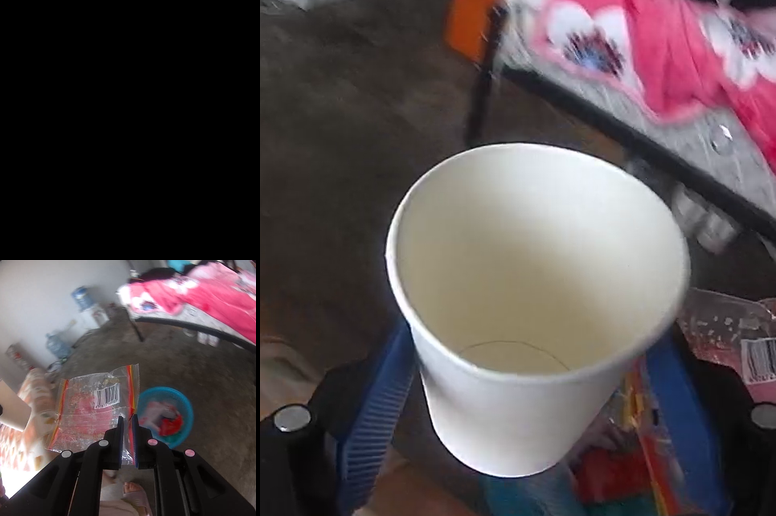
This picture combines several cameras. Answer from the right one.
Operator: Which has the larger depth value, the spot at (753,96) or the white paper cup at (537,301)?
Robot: the spot at (753,96)
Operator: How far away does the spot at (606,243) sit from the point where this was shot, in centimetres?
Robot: 13.1 cm
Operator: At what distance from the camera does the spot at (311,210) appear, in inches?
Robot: 37.0 in
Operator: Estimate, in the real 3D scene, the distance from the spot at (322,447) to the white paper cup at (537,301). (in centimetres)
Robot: 9.0 cm
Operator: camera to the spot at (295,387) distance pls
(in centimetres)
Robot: 23.5 cm
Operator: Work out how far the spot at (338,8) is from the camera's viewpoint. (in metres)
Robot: 1.599 m
